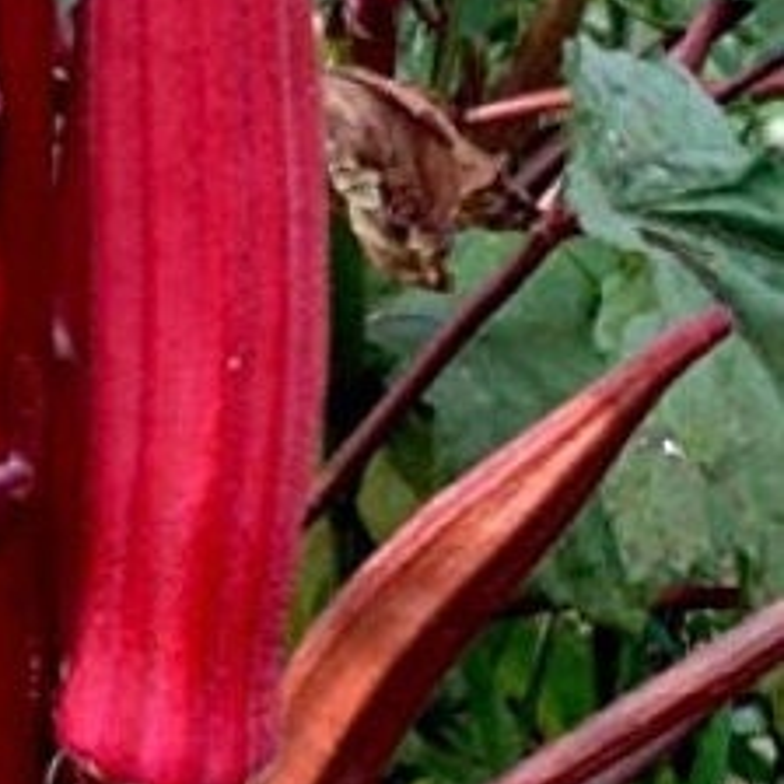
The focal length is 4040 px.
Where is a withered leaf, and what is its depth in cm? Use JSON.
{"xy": [404, 173], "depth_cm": 60.0}
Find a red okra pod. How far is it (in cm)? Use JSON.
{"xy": [187, 131], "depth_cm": 44.7}
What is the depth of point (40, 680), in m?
0.482
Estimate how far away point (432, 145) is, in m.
0.599
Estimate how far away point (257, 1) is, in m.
0.447
